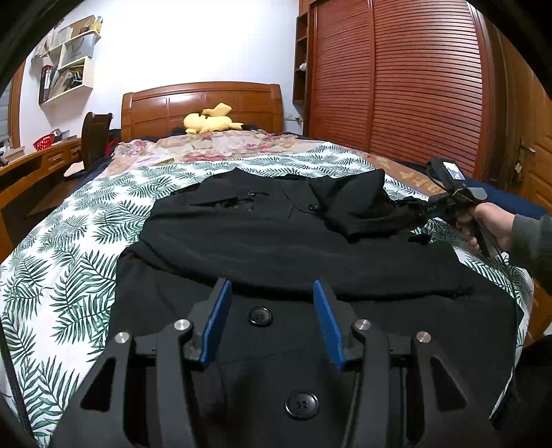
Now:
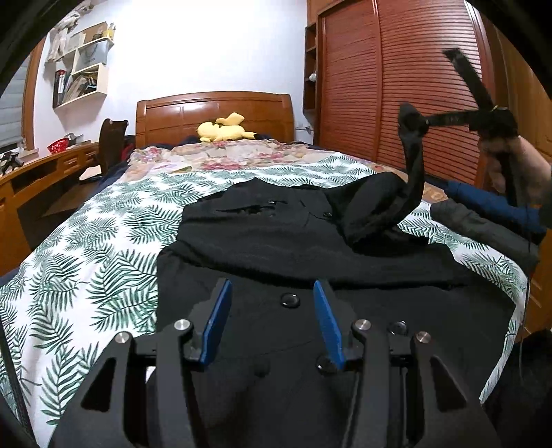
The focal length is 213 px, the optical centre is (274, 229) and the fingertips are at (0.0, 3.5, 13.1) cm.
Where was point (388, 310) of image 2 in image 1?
[386, 319]
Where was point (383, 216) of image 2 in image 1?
[376, 210]
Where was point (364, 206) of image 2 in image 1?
[354, 199]
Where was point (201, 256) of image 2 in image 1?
[162, 259]
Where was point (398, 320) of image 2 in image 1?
[398, 330]
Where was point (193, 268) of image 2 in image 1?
[154, 272]
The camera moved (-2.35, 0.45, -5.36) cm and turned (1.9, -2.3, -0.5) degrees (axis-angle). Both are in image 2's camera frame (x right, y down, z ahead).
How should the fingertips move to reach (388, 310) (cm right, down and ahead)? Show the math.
Match in image 1: (386, 319)
Lens distortion: too large to triangulate
Depth by eye ≈ 20.8 cm
Right of the camera ≈ 13.1 cm
Down from the camera ≈ 9.4 cm
Offset = (right, down, depth) - fingertips = (13.1, 9.4, 20.8) - (0.0, 3.5, 13.1) = (13.1, 5.9, 7.7) cm
Between the fingers? no
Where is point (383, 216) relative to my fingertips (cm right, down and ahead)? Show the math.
Match in image 1: (376, 210)
Lens distortion: small
With the camera's turn undone = (376, 210) rotated by (-1.9, 2.3, 0.5) degrees = (387, 218)
Parallax in x = 387 - 383 = 4 px, too small to triangulate
Depth by eye ≈ 29.5 cm
Right of the camera ≈ 16.6 cm
Down from the camera ≈ -2.0 cm
Offset = (right, down, depth) - fingertips = (16.6, -2.0, 29.5) - (0.0, 3.5, 13.1) = (16.6, -5.5, 16.4) cm
Between the fingers? no
